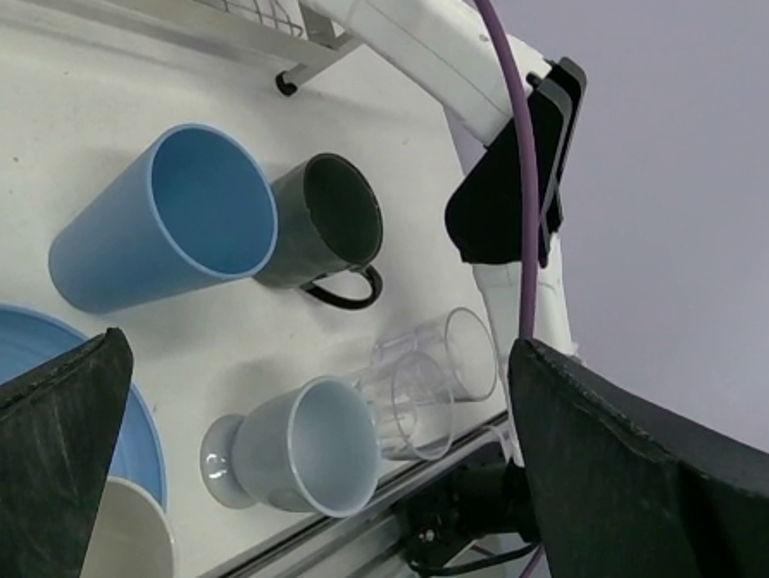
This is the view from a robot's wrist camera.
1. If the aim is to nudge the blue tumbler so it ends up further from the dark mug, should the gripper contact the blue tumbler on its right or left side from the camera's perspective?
right
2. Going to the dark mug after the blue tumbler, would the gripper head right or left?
right
